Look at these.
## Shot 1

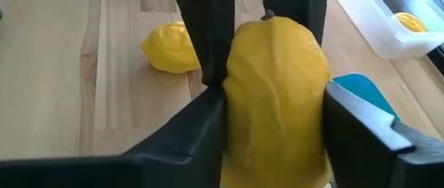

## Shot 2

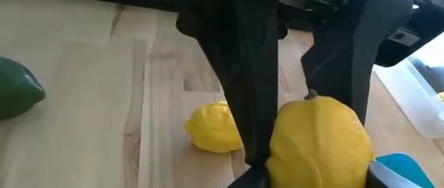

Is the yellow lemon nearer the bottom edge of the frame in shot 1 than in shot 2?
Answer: no
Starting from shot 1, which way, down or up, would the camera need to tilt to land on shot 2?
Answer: up
